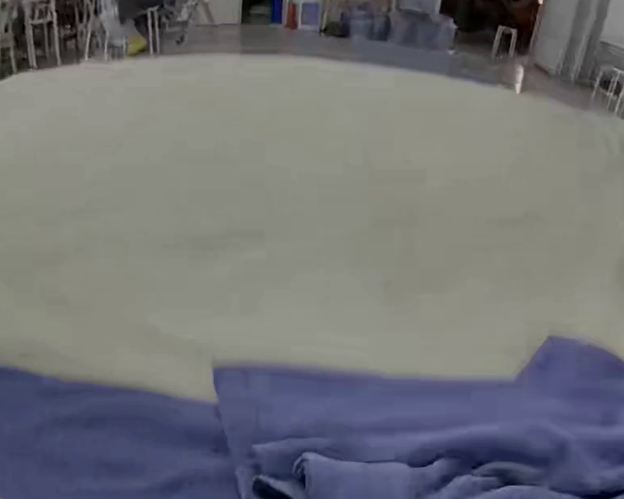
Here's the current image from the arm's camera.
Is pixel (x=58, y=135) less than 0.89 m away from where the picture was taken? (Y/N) Y.
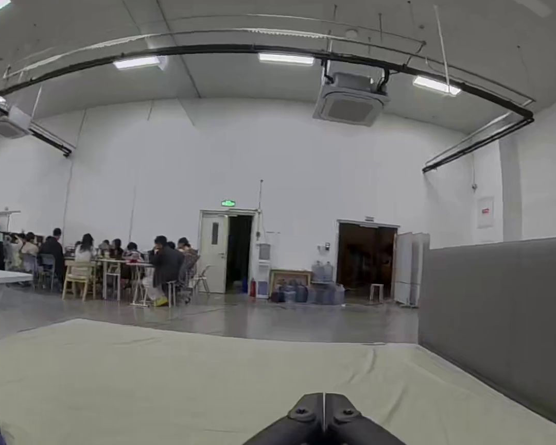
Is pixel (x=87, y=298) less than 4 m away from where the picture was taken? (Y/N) N.
